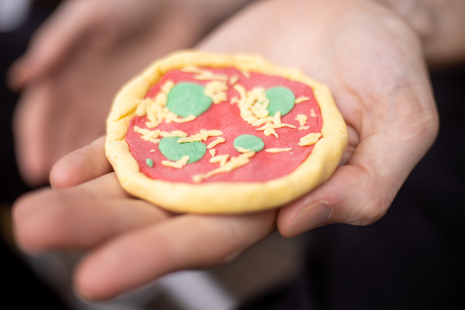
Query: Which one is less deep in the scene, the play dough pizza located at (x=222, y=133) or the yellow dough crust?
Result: The yellow dough crust.
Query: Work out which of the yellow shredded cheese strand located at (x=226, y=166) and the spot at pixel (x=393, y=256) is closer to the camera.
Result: The yellow shredded cheese strand located at (x=226, y=166).
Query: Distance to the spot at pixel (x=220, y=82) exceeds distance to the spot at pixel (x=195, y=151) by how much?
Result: About 3.4 centimetres.
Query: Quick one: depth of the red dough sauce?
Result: About 16.6 centimetres.
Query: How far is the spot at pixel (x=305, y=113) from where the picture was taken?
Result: About 17.4 centimetres.
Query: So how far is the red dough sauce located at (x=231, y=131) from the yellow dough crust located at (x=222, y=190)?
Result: About 3.5 centimetres.
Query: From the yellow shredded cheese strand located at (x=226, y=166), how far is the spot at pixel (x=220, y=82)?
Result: About 5.6 centimetres.
